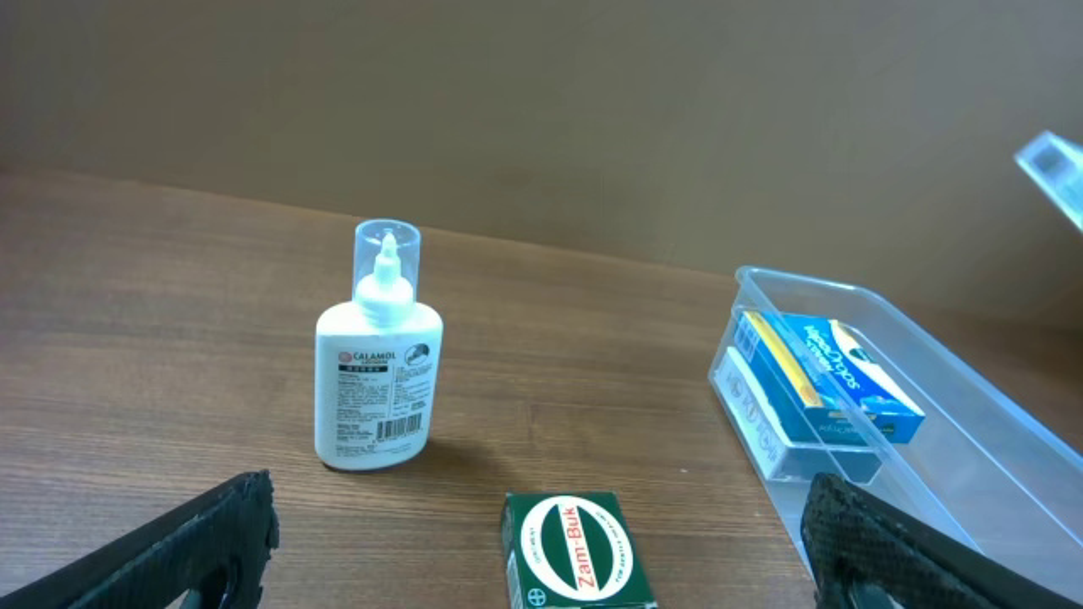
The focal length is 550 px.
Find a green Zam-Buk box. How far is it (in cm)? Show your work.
Position in the image: (569, 548)
Edges: (505, 550), (635, 550)
Size in the image = 635 − 505 = 130 px
Real size ≈ 6.4 cm
Distance from the camera = focal length × real size ÷ size in the image = 550 × 6.4 ÷ 130 = 27.1 cm
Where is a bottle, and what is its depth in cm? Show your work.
Position in the image: (378, 330)
Edges: (317, 345), (440, 345)
Size in the image = 440 − 317 = 123 px
Real size ≈ 6.0 cm
Distance from the camera = focal length × real size ÷ size in the image = 550 × 6.0 ÷ 123 = 26.8 cm
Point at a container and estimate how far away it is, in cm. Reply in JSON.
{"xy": [984, 476], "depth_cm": 34.4}
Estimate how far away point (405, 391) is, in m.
0.287
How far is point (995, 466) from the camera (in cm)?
33.2
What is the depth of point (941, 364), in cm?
38.3
